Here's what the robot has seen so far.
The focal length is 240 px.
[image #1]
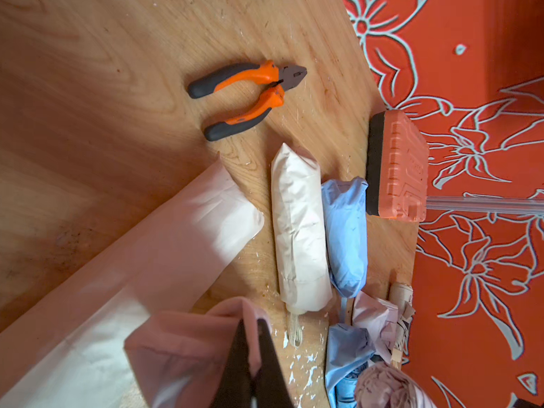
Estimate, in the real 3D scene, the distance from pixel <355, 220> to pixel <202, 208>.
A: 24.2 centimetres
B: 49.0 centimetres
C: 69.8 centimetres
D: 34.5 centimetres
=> A
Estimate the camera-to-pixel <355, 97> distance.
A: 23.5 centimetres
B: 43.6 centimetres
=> B
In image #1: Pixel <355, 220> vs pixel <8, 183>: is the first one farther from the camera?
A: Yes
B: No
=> A
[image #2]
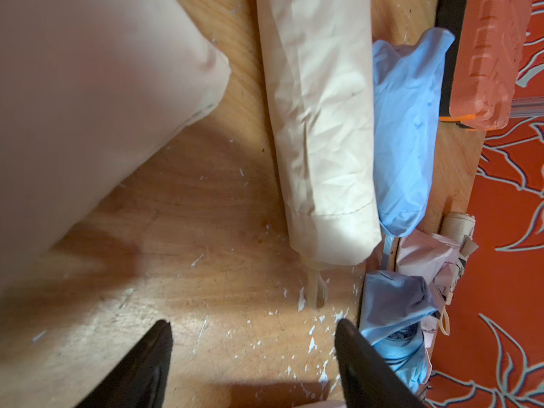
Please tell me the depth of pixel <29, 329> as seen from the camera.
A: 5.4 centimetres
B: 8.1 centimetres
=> B
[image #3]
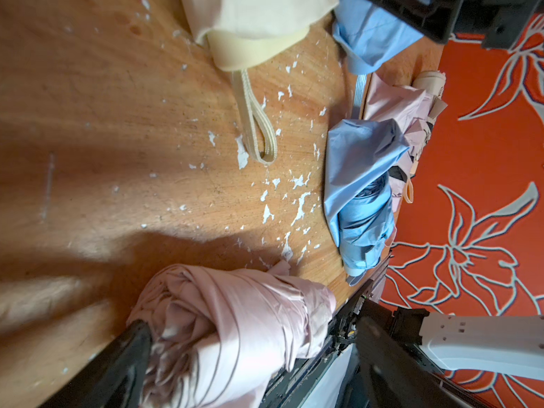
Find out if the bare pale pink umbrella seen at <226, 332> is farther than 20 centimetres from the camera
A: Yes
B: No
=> B
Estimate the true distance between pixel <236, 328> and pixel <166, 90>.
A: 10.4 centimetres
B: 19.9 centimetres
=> A
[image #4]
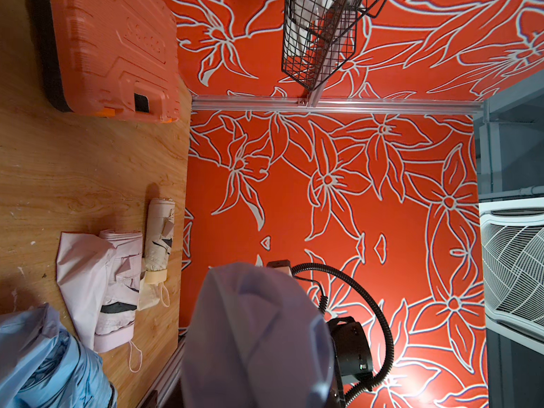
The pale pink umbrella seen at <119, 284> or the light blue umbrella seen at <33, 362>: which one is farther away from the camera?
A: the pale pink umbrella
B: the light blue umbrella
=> A
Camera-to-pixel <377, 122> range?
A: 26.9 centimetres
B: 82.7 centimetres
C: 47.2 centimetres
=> B
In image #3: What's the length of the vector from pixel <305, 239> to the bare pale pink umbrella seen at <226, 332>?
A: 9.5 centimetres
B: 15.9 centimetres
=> B
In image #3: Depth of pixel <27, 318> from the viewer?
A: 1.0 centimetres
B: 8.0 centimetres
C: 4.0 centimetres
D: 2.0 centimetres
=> B
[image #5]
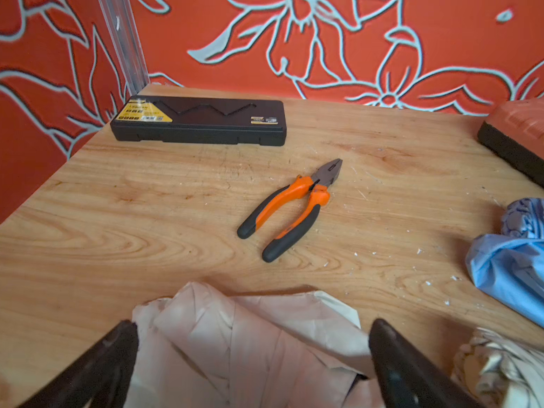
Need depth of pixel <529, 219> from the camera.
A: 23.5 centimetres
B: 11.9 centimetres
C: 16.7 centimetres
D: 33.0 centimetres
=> A
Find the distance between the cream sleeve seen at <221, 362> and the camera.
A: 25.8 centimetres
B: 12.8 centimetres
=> B
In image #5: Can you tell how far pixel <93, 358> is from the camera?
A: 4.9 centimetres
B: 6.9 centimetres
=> B
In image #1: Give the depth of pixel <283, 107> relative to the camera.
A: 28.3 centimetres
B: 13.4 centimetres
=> A
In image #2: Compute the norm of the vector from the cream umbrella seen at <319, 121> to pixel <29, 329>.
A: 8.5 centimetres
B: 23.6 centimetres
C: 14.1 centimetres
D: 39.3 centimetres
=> C
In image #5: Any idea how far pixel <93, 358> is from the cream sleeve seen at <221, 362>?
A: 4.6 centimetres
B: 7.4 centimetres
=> B
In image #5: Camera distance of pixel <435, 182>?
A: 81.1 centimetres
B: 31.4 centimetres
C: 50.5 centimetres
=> B
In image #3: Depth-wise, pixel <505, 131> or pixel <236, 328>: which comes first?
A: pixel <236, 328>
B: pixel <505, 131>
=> A
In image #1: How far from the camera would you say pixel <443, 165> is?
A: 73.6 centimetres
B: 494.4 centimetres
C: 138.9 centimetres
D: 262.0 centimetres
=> A
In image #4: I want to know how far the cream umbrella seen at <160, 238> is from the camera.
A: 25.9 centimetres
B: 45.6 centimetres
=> B
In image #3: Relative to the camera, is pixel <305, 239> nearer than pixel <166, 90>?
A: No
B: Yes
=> A
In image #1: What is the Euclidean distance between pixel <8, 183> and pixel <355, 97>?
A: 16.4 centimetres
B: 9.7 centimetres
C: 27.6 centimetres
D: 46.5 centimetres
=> D
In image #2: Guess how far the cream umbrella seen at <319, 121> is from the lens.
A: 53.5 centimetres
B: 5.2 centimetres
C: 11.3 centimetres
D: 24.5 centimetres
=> C
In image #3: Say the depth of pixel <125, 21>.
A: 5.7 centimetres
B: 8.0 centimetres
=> B
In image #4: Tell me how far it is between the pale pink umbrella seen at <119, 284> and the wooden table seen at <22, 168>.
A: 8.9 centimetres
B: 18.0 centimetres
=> B
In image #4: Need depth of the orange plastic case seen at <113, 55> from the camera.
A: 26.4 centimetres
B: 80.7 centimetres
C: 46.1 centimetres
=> A
